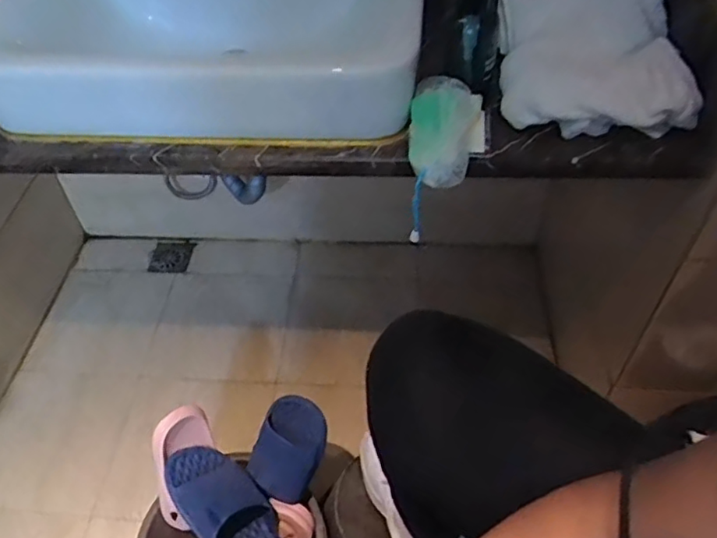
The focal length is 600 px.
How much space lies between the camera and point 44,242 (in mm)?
1379

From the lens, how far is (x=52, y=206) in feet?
4.62

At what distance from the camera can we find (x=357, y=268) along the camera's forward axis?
4.615 feet

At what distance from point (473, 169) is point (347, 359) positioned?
64.2 cm

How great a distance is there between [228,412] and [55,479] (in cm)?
34.5

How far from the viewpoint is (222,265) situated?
148.5 cm

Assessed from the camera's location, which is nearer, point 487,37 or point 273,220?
point 487,37

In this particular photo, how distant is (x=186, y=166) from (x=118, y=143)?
10.1cm

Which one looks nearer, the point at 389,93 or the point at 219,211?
the point at 389,93

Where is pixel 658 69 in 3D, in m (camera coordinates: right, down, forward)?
(0.305, -0.203, 0.623)

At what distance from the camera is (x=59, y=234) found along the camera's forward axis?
1439 mm

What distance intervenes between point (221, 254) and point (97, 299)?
0.31 m

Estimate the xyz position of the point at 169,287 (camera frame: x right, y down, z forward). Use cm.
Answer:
(-45.3, 4.4, 142.4)

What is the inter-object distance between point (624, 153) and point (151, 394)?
100.1cm

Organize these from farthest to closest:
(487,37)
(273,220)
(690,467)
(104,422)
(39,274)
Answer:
(273,220), (39,274), (104,422), (487,37), (690,467)

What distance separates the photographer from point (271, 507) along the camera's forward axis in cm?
84.6

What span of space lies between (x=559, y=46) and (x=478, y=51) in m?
0.11

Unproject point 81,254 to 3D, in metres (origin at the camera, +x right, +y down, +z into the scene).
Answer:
(-0.704, -0.037, 1.503)

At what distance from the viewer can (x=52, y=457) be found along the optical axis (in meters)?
1.16

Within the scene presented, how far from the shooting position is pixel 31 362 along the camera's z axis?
1.30 metres

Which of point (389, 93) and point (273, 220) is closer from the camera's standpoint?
point (389, 93)

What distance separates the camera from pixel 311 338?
4.229 feet

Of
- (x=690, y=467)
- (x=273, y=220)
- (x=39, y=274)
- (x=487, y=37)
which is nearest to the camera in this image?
(x=690, y=467)
